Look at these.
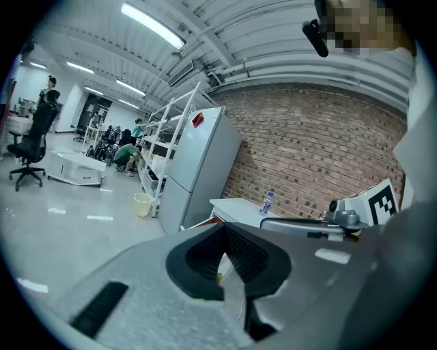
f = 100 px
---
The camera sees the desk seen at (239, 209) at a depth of 0.78 m.
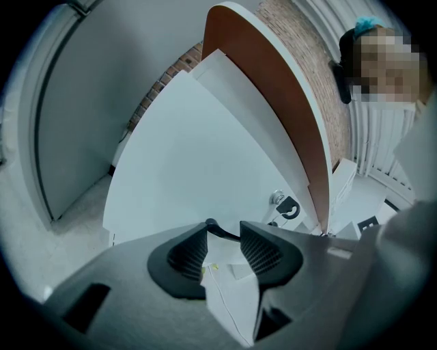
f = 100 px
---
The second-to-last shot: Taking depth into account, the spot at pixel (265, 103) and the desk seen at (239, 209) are 1.42 m apart.
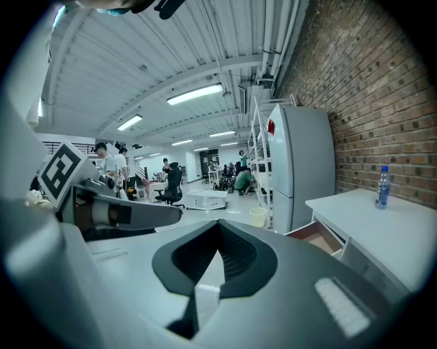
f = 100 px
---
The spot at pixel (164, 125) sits 3.60 m from the camera.
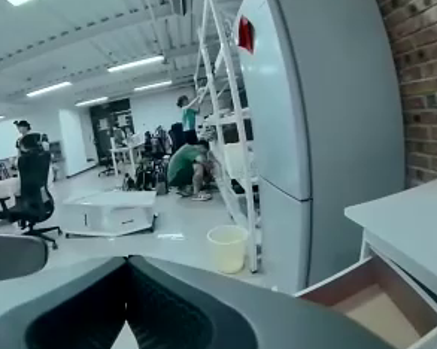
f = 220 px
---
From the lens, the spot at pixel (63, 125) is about 3.18 m away.
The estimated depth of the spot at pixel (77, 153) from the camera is 3.44 m.
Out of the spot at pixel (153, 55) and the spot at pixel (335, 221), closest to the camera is the spot at pixel (335, 221).
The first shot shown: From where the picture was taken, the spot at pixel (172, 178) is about 1.11 m away.
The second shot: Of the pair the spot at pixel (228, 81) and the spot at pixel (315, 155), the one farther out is the spot at pixel (315, 155).
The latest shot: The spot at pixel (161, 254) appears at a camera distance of 1.82 m.
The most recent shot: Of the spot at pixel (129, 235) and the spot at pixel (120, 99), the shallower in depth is the spot at pixel (129, 235).
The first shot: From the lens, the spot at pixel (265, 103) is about 1.24 m away.
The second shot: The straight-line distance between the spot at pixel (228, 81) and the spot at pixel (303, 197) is 0.34 m.
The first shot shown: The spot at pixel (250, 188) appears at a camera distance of 1.18 m.
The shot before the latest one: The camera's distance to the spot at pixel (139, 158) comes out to 4.01 m.
